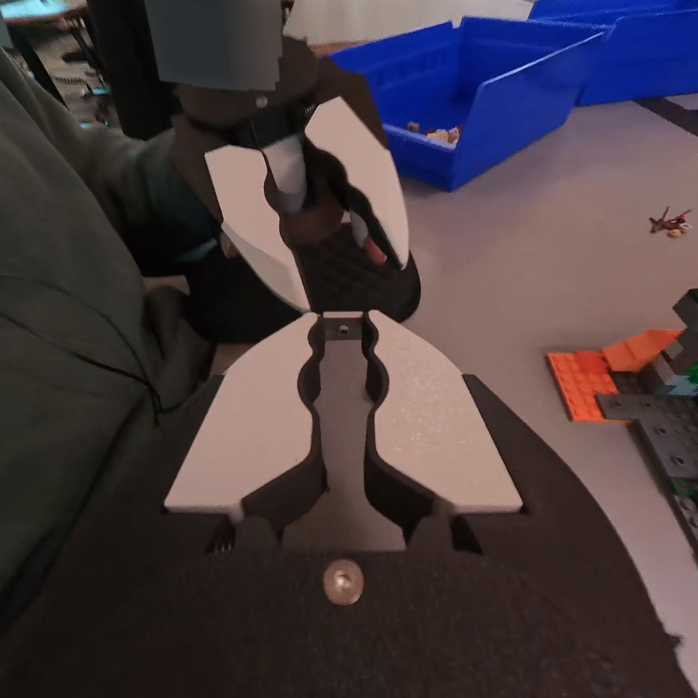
> What distance separates point (302,352) from the camera? I need it in cm. Use a full sentence.
The camera is separated from point (302,352) by 10.3 cm.
> Please determine how far apart point (584,381) and point (480,340) are. I need it in cm. Tell me briefly.
Straight-line distance, point (584,381) to point (480,340): 6.6 cm.
> How long would a straight line from point (312,427) to point (527,375) be? I need it in cm. Use a full sentence.
The vector from point (312,427) to point (527,375) has a length of 19.3 cm.
> What's the camera's distance to point (54,535)? I need it in cm. Use a full sentence.
In this image, the depth of point (54,535) is roughly 14.3 cm.
> Point (54,535) to point (302,352), how far? I need it in cm. Use a full sentence.
As the crow flies, point (54,535) to point (302,352) is 13.8 cm.
